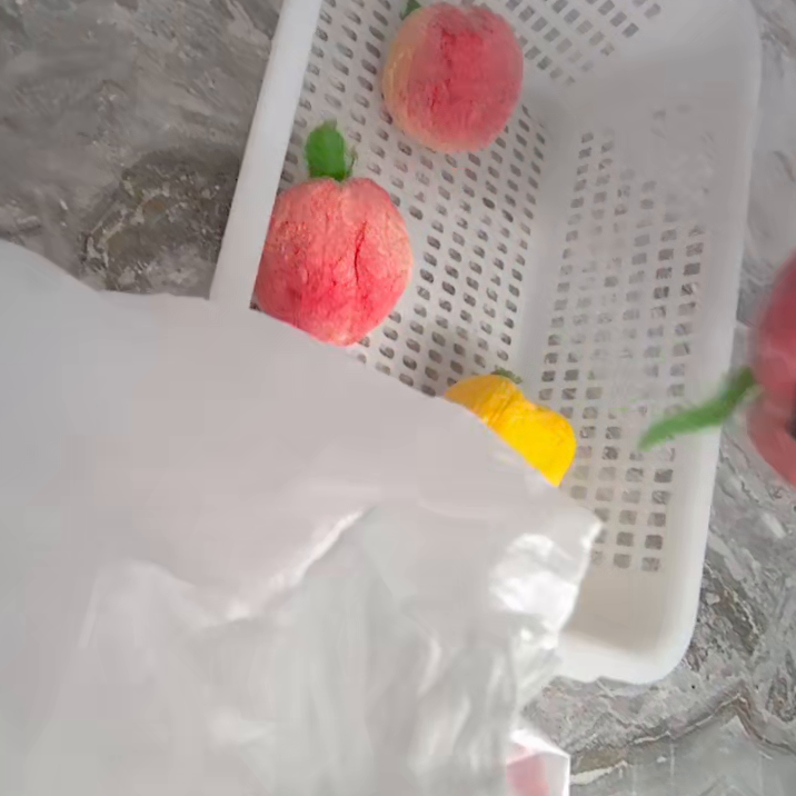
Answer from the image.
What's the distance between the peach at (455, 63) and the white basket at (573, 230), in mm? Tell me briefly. About 152 mm, straight-line.
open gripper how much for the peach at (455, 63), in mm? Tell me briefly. Somewhere near 70 mm.
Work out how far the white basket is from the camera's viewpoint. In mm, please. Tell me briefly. The camera is 469 mm from the white basket.
